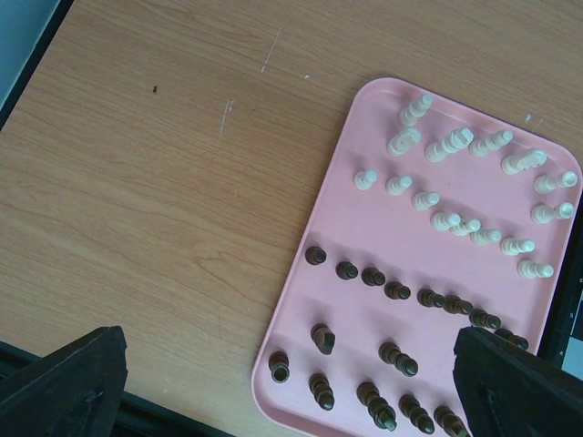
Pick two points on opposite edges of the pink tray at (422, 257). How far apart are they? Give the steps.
Physical size ≈ 22.2 cm
Edge pixels: (303, 238), (542, 328)
Size in pixels = sqrt((542 - 303)^2 + (328 - 238)^2) = 255 px
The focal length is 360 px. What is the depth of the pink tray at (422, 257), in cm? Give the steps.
Depth = focal length * physical size / size in pixels = 360 * 22.2 / 255 = 31.3 cm
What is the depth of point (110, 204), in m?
0.297
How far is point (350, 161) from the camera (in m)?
0.314
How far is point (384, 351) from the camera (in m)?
0.293
